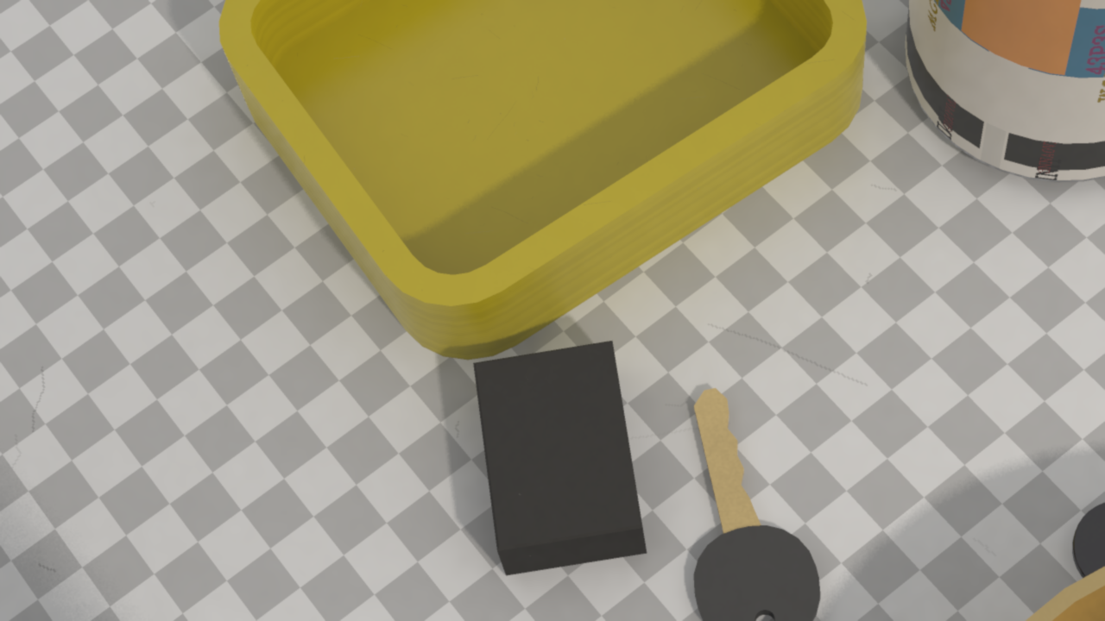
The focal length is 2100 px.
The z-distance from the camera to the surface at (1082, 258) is 17.5 in.
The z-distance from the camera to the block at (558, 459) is 16.5 in.
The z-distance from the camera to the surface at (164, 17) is 19.5 in.
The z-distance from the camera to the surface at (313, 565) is 17.0 in.
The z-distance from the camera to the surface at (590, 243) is 17.0 in.
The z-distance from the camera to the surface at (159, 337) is 18.0 in.
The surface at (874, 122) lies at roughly 18.3 in from the camera.
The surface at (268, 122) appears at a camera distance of 18.0 in.
